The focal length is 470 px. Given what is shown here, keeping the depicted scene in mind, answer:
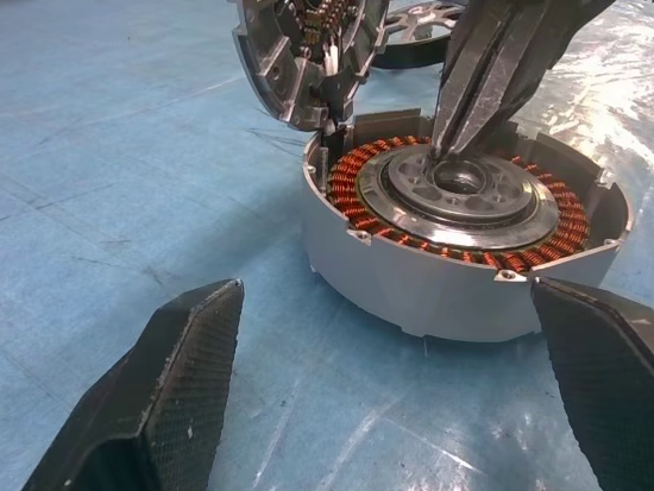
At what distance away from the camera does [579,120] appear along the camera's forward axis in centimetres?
24.7

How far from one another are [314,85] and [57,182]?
0.107m

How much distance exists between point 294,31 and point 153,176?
3.39 inches

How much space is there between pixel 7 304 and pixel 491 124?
0.149m

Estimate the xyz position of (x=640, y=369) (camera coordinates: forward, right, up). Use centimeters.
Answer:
(6.6, 4.5, -1.8)

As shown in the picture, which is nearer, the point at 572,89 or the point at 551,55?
the point at 551,55

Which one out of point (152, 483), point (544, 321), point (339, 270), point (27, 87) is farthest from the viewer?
point (27, 87)

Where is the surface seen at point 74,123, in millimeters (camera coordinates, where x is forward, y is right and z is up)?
(213, -114, 55)

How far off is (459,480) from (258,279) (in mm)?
77

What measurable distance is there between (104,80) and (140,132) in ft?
0.223

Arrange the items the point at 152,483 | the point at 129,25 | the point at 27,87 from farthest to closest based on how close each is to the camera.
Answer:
the point at 129,25 → the point at 27,87 → the point at 152,483

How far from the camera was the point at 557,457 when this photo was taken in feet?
0.337

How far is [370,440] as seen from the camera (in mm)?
105

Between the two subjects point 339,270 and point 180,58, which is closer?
point 339,270

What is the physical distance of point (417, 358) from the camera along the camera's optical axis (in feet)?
0.402

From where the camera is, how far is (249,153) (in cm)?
20.0

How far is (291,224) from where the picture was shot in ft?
0.539

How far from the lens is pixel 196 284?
0.139m

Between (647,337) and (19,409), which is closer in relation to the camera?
(647,337)

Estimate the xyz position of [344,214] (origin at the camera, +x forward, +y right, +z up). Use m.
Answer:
(0.126, 0.005, 0.008)

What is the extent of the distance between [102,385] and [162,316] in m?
0.016

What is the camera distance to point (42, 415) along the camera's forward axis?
0.104 metres

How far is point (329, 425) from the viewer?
0.107 metres
